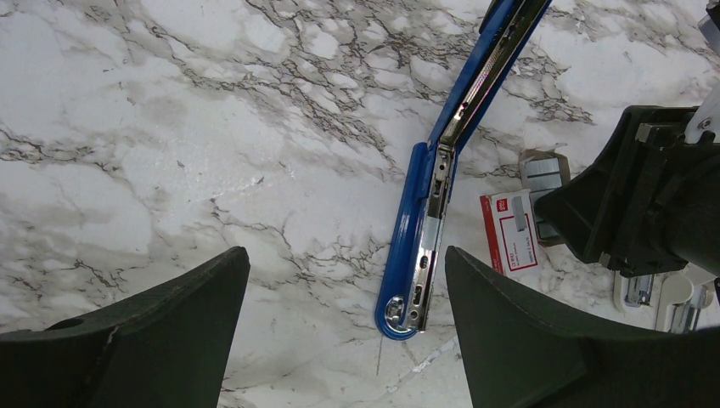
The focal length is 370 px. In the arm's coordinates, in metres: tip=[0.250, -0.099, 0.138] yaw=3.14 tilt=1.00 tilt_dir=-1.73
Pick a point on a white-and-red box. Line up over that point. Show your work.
White-and-red box: pixel (509, 216)
Spot straight below the gripper: (310, 252)
Gap right in the picture: about 0.156 m
Gap up in the picture: about 0.028 m
Picture right, in the arm's axes = (cos(yaw), sin(yaw)) = (cos(3.14), sin(3.14)) = (-1.000, 0.002)
Picture up, in the arm's axes = (-sin(yaw), cos(yaw)) = (-0.002, -1.000)
Move = gap right * picture right + gap up * picture up = 0.156 * (-1.000, 0.002) + 0.028 * (-0.002, -1.000) = (-0.156, -0.028) m
Goal = tip + move = (0.250, -0.099) + (-0.156, -0.028) = (0.094, -0.127) m
Length of the move = sqrt((-0.156)^2 + (-0.028)^2) = 0.158 m
Lined up before the move (within 0.02 m)? 0.158 >= 0.02, so no
